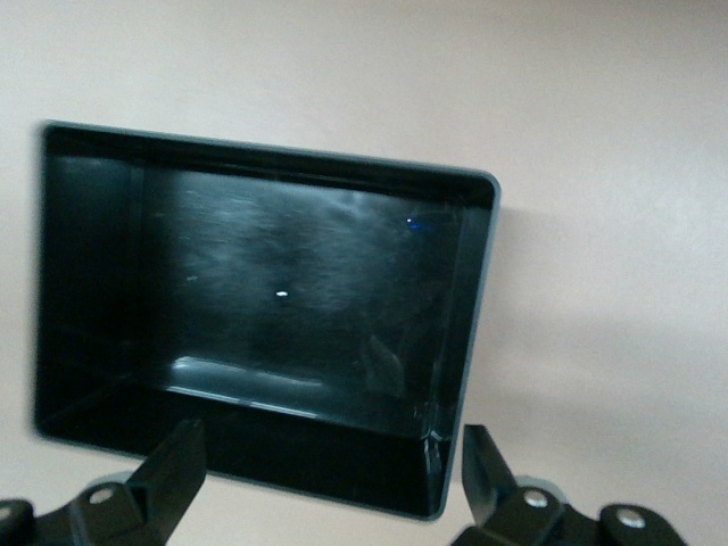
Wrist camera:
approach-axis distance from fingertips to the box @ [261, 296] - 8.6 inches.
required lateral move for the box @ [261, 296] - Left.
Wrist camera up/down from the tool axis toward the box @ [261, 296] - Up.
